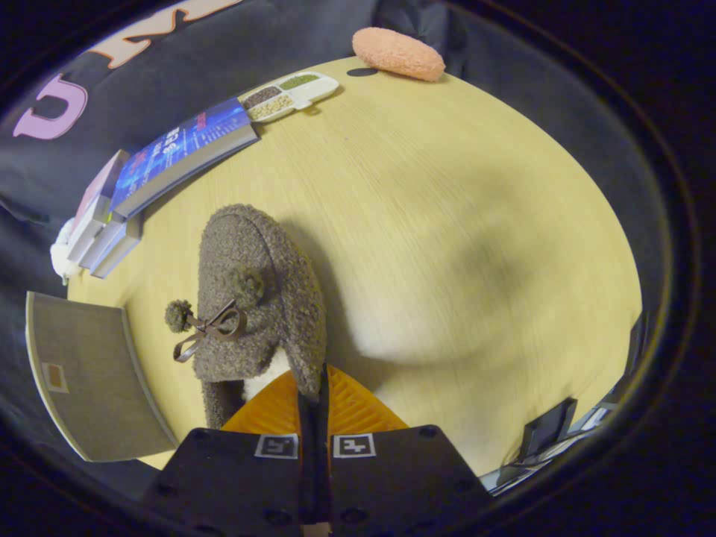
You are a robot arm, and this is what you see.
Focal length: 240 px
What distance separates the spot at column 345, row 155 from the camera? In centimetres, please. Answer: 23.8cm
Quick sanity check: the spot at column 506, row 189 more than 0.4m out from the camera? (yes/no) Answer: no
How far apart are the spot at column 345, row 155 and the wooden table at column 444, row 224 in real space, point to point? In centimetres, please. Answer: 13.5cm
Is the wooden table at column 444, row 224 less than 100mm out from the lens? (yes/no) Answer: no
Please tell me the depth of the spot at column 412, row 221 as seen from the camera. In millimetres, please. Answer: 200mm
